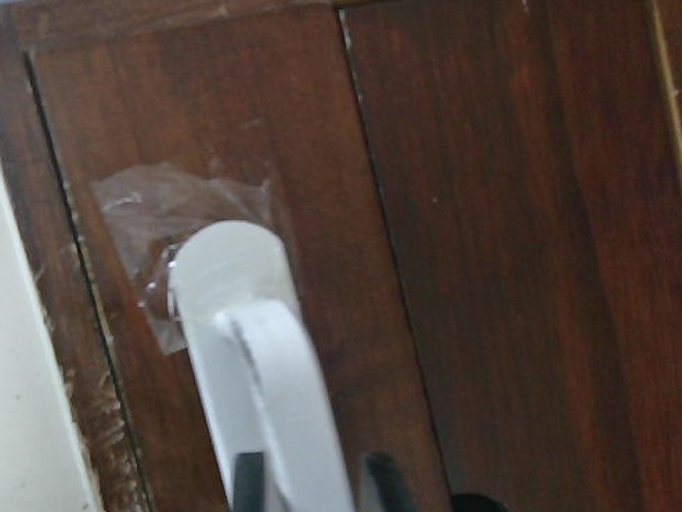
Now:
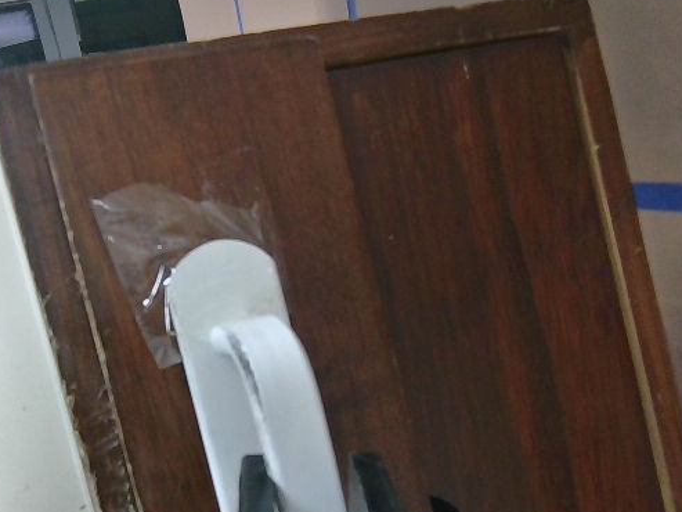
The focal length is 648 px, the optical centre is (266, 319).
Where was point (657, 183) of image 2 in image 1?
out of view
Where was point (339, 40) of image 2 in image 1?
out of view
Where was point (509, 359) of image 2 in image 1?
[569, 339]
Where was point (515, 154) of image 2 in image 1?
[580, 101]
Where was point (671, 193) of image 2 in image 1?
out of view
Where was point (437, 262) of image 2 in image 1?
[488, 228]
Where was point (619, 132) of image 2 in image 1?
out of view
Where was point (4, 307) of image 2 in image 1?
out of view
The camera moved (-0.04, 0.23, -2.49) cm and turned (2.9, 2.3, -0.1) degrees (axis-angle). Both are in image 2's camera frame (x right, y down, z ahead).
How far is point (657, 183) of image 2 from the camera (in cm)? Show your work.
In image 1: out of view, so can't triangulate
Depth by eye ~ 21.7 cm
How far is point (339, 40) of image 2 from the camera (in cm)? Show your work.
In image 1: out of view, so can't triangulate
Depth by eye ~ 20.6 cm
